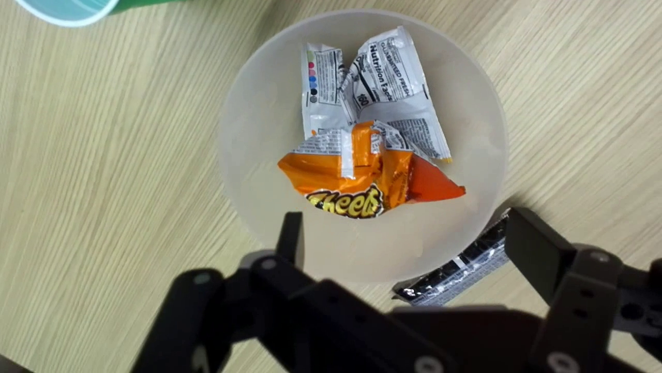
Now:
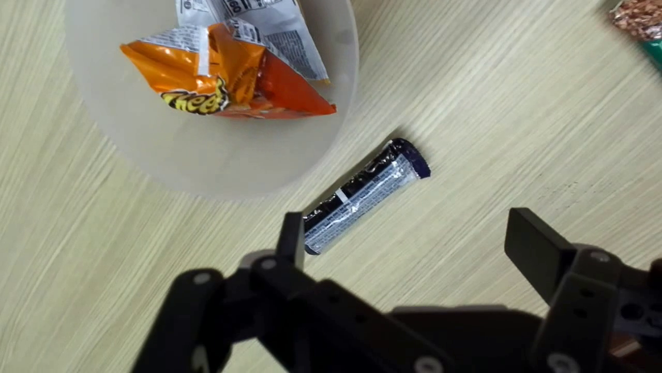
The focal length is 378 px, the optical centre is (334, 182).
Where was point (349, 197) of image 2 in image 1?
[467, 263]
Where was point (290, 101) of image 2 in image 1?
[432, 196]
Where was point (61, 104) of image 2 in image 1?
[181, 185]
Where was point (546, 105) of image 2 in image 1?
out of view
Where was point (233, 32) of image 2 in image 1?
[384, 142]
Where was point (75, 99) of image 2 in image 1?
[194, 180]
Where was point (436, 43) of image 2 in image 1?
[558, 114]
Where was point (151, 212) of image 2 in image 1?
hidden
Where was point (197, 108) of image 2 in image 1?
[346, 210]
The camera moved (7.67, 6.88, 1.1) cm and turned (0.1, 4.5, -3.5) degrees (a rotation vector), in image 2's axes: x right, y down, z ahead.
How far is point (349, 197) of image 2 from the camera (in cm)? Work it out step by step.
Match in image 1: (467, 263)
Lens distortion: small
Corrected for the turn = (467, 263) rotated by (-0.1, -4.5, 3.5) degrees = (429, 269)
Shift in x = 429 - 349 = 80 px
Pixels from centre = 429 - 334 = 95 px
Depth = (focal length · move right - pixels from centre · move ahead) / shift = (378 · 7.67 - 95 · 1.1) / 80 = (2899.26 - 104.5) / 80 = 2794.76 / 80 = 34.9 cm
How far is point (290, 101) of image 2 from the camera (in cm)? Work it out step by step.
Match in image 1: (432, 196)
Lens distortion: small
Corrected for the turn = (432, 196) rotated by (-0.1, -4.5, 3.5) degrees = (400, 201)
Shift in x = 400 - 290 = 110 px
Pixels from centre = 400 - 334 = 66 px
Depth = (focal length · move right - pixels from centre · move ahead) / shift = (378 · 7.67 - 66 · 1.1) / 110 = (2899.26 - 72.6) / 110 = 2826.66 / 110 = 25.7 cm
